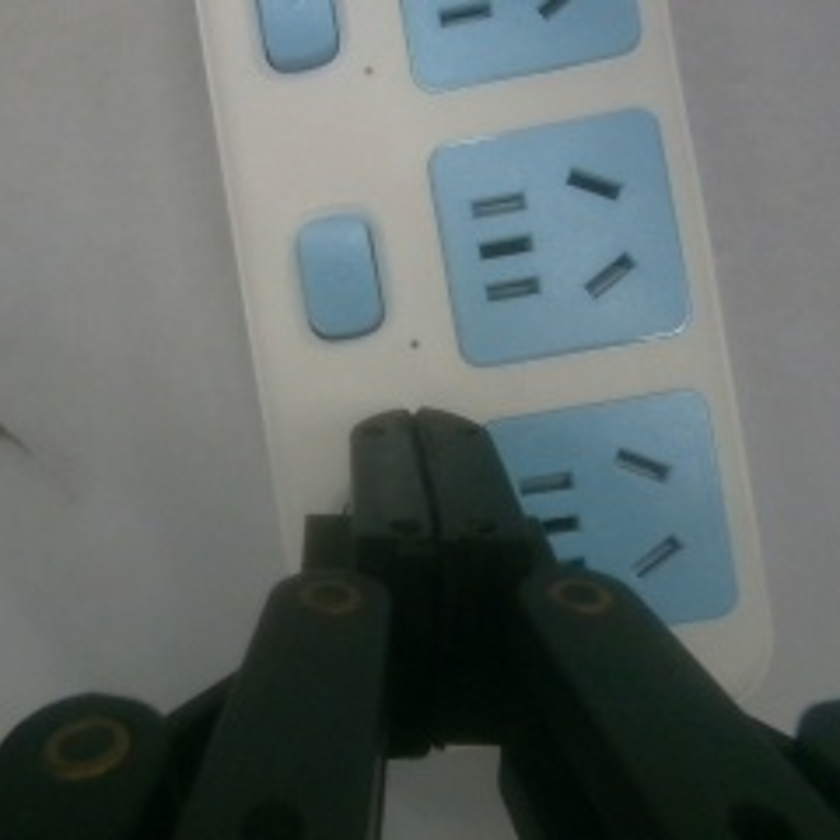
(1) Which way, right or left in the camera's view, would the power strip move if kicked on the side turned toward the blue button near [334, 253]?
Solution: right
(2) If the blue button near [334, 253] stays put and the power strip is nudged so they separate, which way is the power strip nudged, right or left, as the camera sees it?
Solution: right
